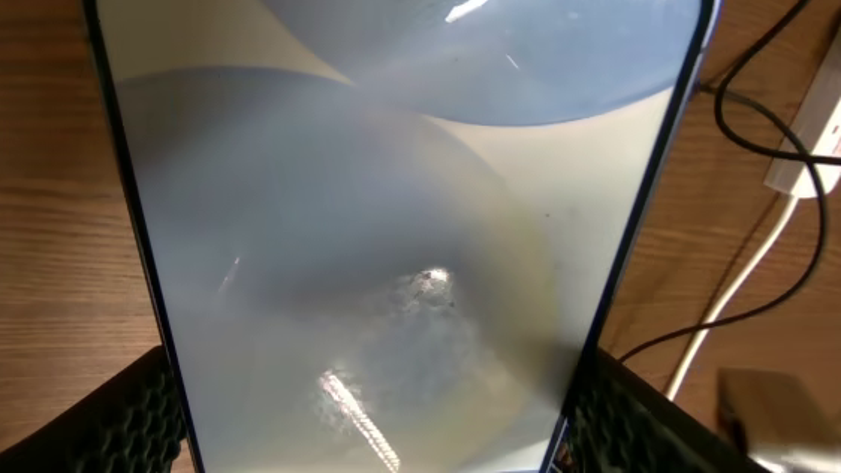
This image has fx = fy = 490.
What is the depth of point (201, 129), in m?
0.065
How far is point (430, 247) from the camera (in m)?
0.074
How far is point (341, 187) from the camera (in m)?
0.070
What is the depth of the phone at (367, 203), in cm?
7.2
